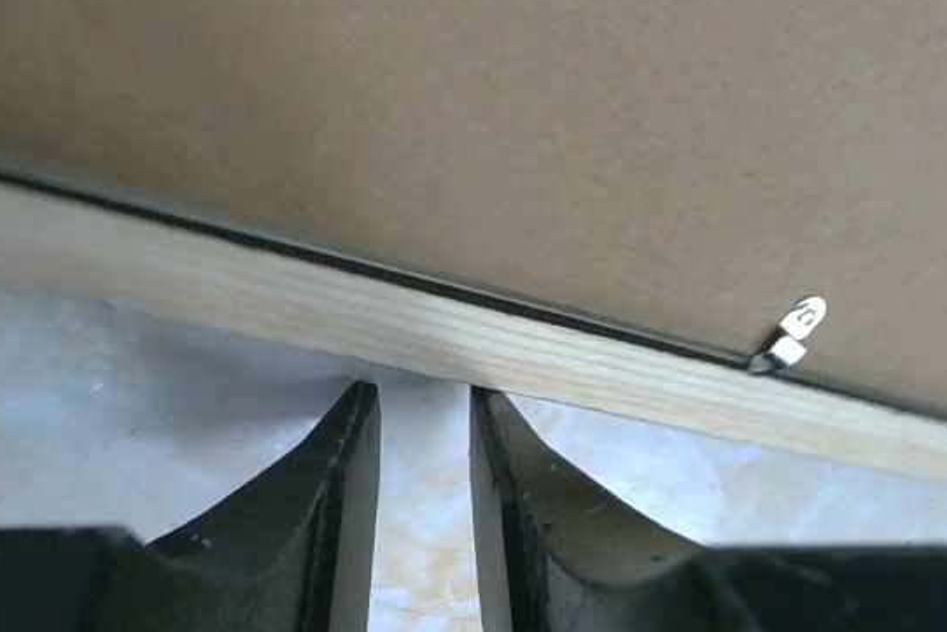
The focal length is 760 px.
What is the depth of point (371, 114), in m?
0.129
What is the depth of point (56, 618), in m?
0.032
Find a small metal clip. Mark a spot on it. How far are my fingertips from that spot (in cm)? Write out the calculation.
Where the fingertips would meet: at (423, 398), depth: about 14.9 cm
Small metal clip: at (785, 351), depth: about 17.2 cm
Forward = object depth - fingertip depth = 17.2 - 14.9 = 2.3 cm
Right of the fingertips: about 8.2 cm
Down from the fingertips: about -0.8 cm
Straight-line distance = sqrt(forward^2 + right^2 + down^2) = sqrt(2.3^2 + 8.2^2 + (-0.8)^2) = 8.6 cm
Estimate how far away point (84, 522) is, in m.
0.149
